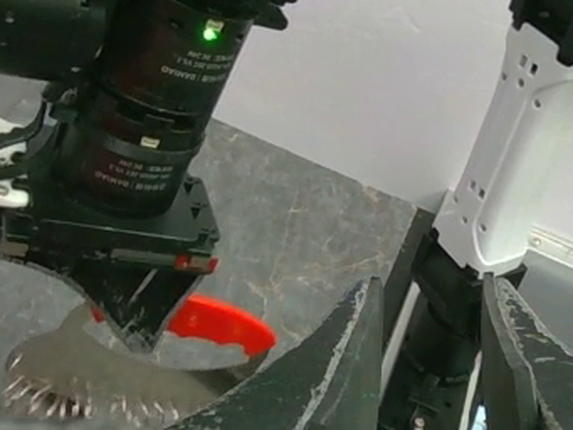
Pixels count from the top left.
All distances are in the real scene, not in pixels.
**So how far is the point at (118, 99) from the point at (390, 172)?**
roughly 642 millimeters

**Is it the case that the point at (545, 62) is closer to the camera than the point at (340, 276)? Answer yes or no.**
yes

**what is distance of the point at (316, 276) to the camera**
roughly 728 millimeters

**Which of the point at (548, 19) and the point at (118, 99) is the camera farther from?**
the point at (548, 19)

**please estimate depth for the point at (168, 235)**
roughly 345 millimeters

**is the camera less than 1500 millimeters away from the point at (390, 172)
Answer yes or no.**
yes

